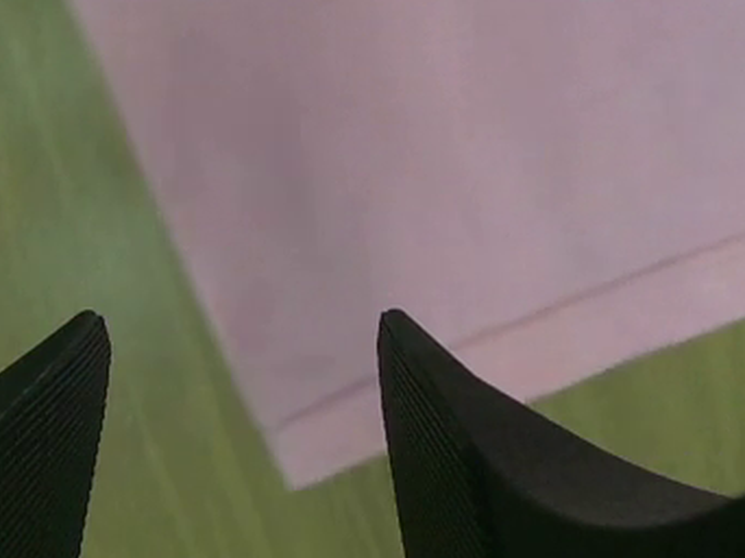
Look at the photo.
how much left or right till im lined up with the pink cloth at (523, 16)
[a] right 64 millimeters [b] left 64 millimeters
[a]
